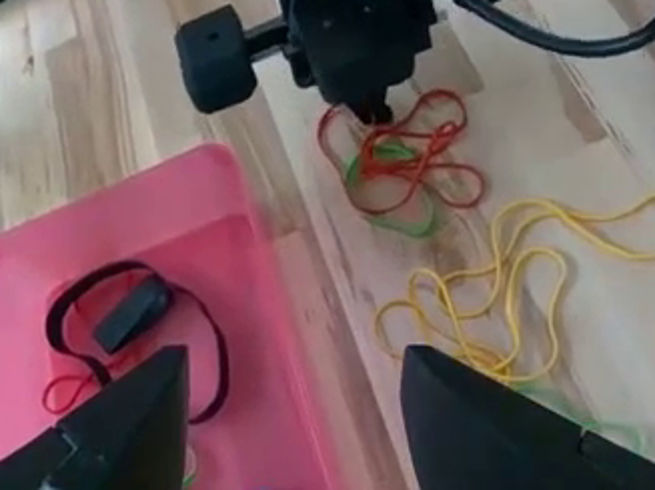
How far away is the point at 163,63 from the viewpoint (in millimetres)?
508

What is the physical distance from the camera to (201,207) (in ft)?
1.387

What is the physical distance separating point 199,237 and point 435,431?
35.7 centimetres

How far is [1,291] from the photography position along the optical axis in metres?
0.407

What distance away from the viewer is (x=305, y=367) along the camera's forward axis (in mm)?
381

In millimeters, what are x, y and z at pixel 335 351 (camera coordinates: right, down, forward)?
(4, 62, 381)

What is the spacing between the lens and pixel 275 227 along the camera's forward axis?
424 millimetres

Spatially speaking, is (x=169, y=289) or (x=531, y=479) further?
(x=169, y=289)

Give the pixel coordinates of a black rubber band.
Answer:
(129, 319)

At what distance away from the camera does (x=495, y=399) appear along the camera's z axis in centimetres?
8.6

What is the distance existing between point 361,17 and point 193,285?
0.195m

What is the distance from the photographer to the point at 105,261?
1.434ft

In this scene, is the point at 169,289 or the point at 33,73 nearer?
the point at 169,289

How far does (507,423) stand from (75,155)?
1.560 feet

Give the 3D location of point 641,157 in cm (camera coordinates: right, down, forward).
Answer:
(17.5, -4.9, 38.9)

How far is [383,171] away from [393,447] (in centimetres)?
17.1

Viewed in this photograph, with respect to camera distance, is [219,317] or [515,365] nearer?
[515,365]

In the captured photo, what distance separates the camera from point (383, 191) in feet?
1.368
